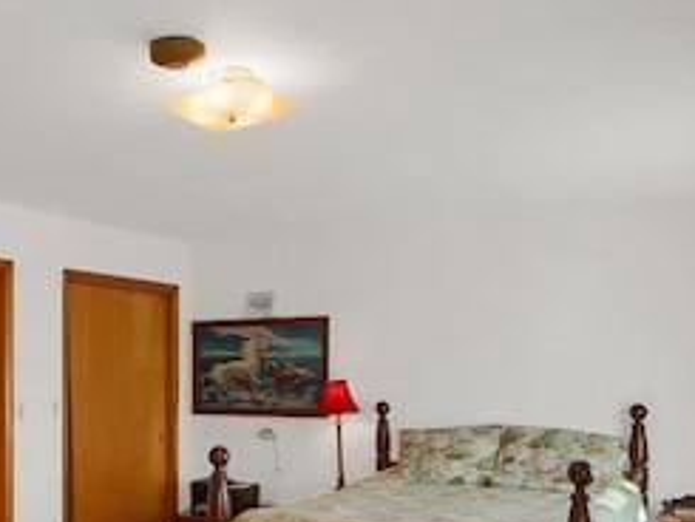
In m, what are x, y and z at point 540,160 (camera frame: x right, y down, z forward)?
(0.81, -0.42, 4.39)

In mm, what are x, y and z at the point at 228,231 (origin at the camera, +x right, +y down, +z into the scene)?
(-771, -182, 5959)

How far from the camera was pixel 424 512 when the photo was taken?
164 inches

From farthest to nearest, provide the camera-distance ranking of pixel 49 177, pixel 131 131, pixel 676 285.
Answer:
pixel 676 285
pixel 49 177
pixel 131 131

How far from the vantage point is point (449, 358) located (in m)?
5.76

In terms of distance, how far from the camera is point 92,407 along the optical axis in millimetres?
5419

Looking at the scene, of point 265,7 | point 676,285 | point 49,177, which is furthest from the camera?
point 676,285

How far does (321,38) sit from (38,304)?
2900 mm

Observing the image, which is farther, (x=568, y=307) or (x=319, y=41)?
(x=568, y=307)

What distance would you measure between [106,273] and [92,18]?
326 cm

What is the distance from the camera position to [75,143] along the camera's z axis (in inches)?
145

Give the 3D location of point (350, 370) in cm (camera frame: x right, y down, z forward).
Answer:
(0, 70, 598)

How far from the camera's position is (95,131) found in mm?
3532

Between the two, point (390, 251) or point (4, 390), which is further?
point (390, 251)

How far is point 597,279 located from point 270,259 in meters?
2.01

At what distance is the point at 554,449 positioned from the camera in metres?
5.18

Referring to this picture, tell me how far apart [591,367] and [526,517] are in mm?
1615

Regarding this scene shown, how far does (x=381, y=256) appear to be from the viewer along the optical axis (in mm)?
5985

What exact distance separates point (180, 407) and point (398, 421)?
153 cm

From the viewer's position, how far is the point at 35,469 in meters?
4.87

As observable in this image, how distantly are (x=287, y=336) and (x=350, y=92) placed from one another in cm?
308

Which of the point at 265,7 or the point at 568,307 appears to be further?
the point at 568,307

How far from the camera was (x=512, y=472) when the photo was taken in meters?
5.14
